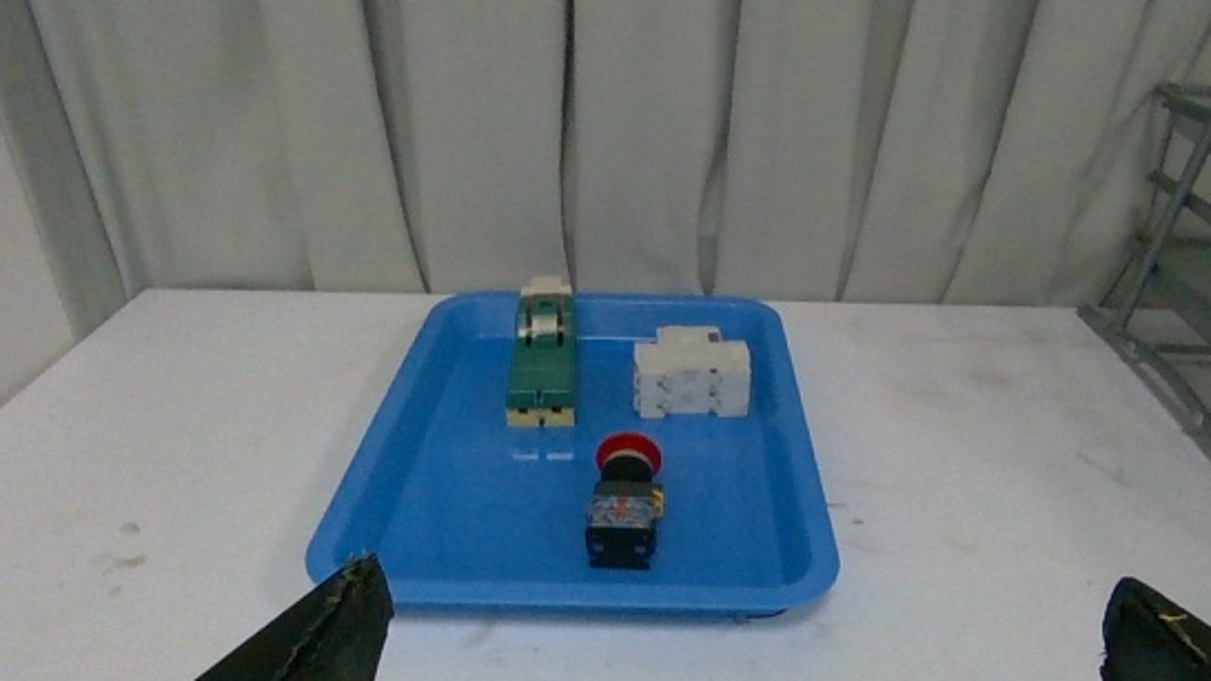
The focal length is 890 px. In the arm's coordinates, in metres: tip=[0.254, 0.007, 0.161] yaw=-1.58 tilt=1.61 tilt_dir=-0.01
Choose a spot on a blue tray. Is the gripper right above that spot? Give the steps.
Blue tray: pixel (462, 504)
Going straight down, the gripper lands: below the image
Gap right in the image ≈ -0.113 m
Gap up in the image ≈ 0.342 m
Image right, in the arm's axes = (cos(yaw), sin(yaw)) = (cos(-1.58), sin(-1.58)) = (-0.009, -1.000)
Image up, in the arm's axes = (-sin(yaw), cos(yaw)) = (1.000, -0.009)
Move = gap right * image right + gap up * image up = -0.113 * (-0.009, -1.000) + 0.342 * (1.000, -0.009) = (0.343, 0.110) m
Target = tip + move = (0.254, 0.007) + (0.343, 0.110) = (0.597, 0.117) m
Length of the move = sqrt(0.343^2 + 0.110^2) = 0.360 m
Lined up (within 0.02 m)? 0.360 >= 0.02, so no
